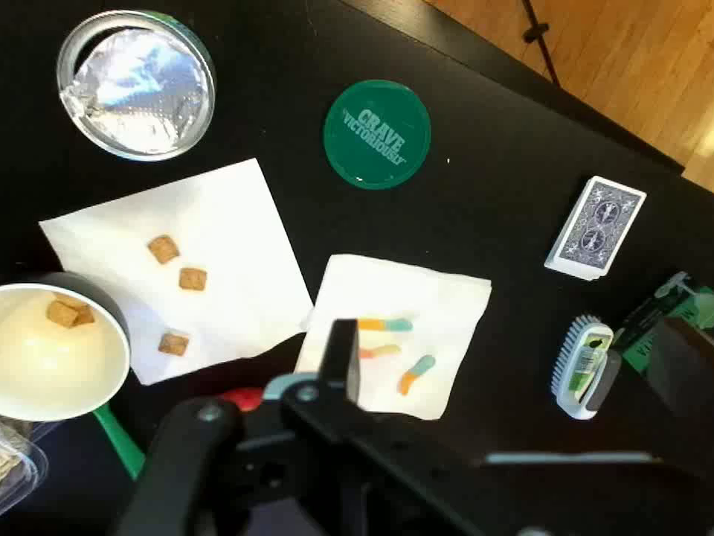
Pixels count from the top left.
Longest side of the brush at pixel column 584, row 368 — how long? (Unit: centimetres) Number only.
10

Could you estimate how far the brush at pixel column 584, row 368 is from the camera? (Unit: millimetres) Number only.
573

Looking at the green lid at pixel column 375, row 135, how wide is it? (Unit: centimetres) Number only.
9

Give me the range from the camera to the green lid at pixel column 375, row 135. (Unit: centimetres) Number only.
44

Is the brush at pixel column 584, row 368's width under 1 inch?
Nope.

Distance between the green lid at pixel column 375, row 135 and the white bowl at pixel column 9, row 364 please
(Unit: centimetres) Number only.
33

